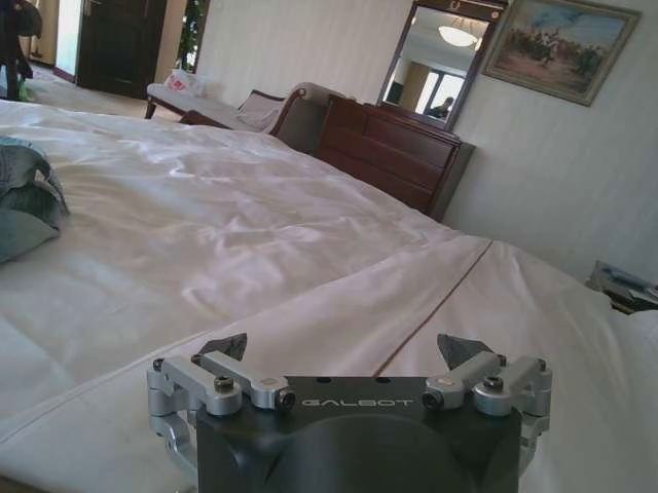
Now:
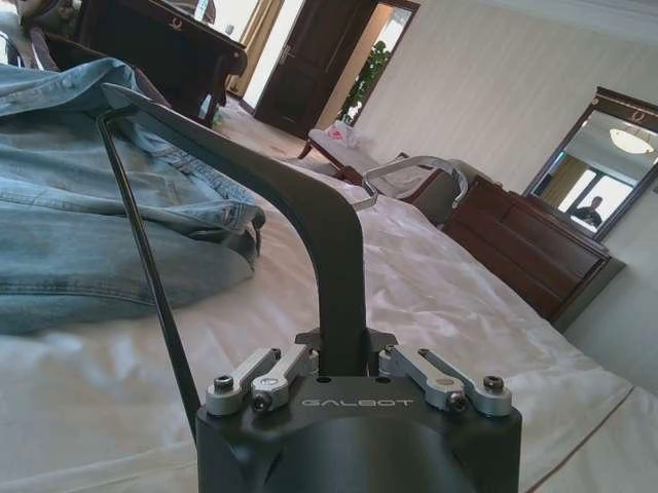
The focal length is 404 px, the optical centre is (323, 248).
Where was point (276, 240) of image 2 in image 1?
[95, 195]
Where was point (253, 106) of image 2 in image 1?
[72, 72]
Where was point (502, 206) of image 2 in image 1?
[360, 120]
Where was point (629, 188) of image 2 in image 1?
[465, 78]
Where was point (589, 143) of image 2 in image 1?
[423, 44]
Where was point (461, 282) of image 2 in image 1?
[326, 193]
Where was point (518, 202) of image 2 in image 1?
[374, 112]
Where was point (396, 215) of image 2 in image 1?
[248, 145]
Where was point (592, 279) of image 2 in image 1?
[452, 166]
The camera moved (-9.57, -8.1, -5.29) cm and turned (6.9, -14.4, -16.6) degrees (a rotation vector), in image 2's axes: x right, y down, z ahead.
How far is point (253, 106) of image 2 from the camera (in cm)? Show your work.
Match in image 1: (72, 72)
Lens distortion: small
Without the rotation = (72, 72) rotated by (-6.9, 14.4, 16.6) degrees = (247, 99)
Disparity in y = 99 - 106 = -7 px, too small to triangulate
Depth ≈ 528.3 cm
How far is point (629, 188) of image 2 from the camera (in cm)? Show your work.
Match in image 1: (465, 78)
Lens distortion: small
Without the rotation = (465, 78) rotated by (-6.9, 14.4, 16.6) degrees = (626, 179)
Disparity in y = 179 - 188 = -9 px, too small to triangulate
Depth ≈ 294.0 cm
